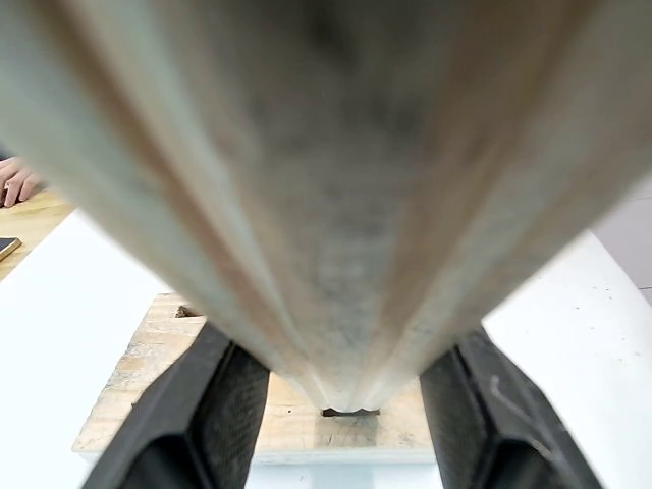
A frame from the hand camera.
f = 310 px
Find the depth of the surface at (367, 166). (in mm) 38 mm
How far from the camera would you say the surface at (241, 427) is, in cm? 7.0 cm
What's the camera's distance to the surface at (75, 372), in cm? 26.3 cm
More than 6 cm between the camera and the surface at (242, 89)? no
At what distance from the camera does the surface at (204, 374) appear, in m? 0.060 m
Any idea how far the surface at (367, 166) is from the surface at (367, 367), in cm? 4.9 cm
